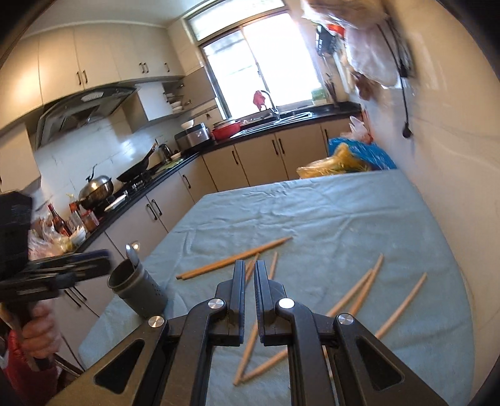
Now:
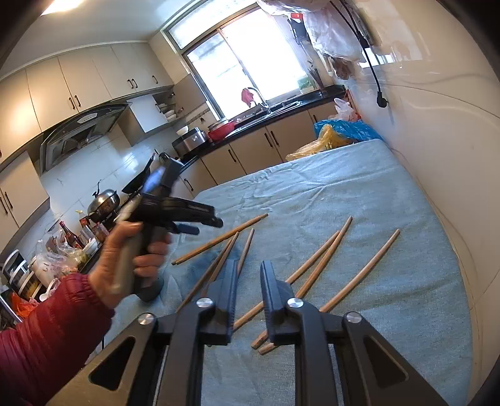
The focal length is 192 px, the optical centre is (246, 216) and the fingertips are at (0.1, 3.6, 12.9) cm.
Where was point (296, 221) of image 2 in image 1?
[325, 251]
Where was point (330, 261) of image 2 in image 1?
[366, 300]
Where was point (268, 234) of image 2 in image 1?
[296, 262]
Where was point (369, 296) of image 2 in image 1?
[401, 337]
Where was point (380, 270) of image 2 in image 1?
[411, 312]
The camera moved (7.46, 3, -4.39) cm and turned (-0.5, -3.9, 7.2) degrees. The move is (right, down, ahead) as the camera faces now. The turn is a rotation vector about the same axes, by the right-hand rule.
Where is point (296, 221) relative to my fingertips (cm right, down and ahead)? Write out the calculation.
In image 1: (325, 251)
Lens distortion: too large to triangulate
Estimated depth ≈ 34.3 cm
Right of the camera ≈ 9.1 cm
Down from the camera ≈ 0.9 cm
From the fingertips = (right, down, depth) - fingertips = (9.1, 0.9, 34.3) - (0.1, 3.6, 12.9) = (9.0, -2.7, 21.4) cm
If I closed now, would that point be between the fingertips? no
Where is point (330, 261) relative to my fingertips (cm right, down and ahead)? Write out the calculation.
In image 1: (366, 300)
Lens distortion: too large to triangulate
Estimated depth ≈ 23.7 cm
Right of the camera ≈ 11.4 cm
Down from the camera ≈ 6.1 cm
From the fingertips = (right, down, depth) - fingertips = (11.4, 6.1, 23.7) - (0.1, 3.6, 12.9) = (11.3, 2.5, 10.8) cm
If I closed now, would that point be between the fingertips? no
